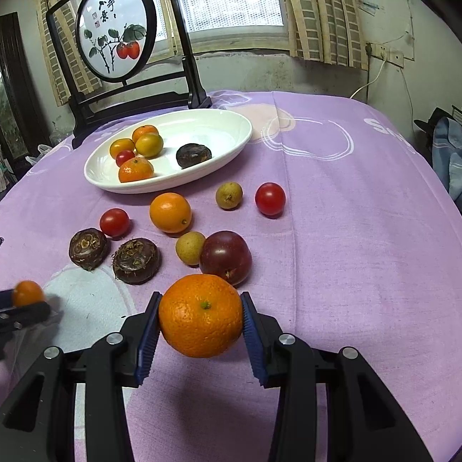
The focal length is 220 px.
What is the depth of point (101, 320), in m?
0.161
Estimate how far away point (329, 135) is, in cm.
26.9
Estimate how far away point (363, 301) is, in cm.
12.6
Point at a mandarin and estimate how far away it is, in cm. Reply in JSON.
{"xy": [200, 315], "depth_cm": 9.4}
